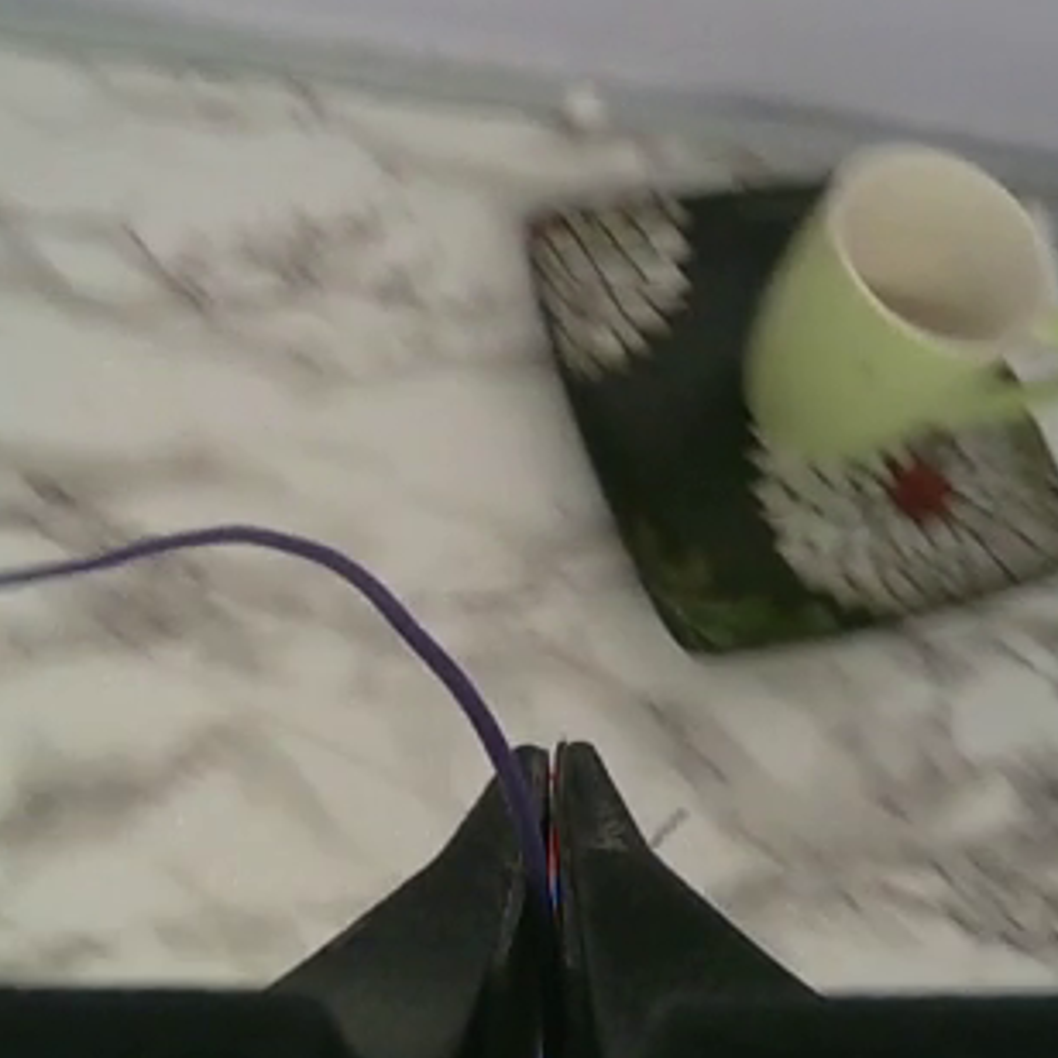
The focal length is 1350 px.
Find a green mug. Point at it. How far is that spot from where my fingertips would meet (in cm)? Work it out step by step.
Where the fingertips would meet: pixel (522, 772), depth ~ 14.9 cm
Green mug: pixel (922, 276), depth ~ 48.7 cm
Ahead = object depth - fingertip depth = 48.7 - 14.9 = 33.8 cm
Right of the fingertips ~ 13.2 cm
Down from the fingertips ~ -13.8 cm
Distance = sqrt(ahead**2 + right**2 + down**2) = sqrt(33.8**2 + 13.2**2 + (-13.8)**2) = 38.8 cm
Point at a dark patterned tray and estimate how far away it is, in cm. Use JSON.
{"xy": [760, 547], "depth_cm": 51.0}
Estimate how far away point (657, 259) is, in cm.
54.3
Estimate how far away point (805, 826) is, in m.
0.48
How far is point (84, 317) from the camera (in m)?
0.48
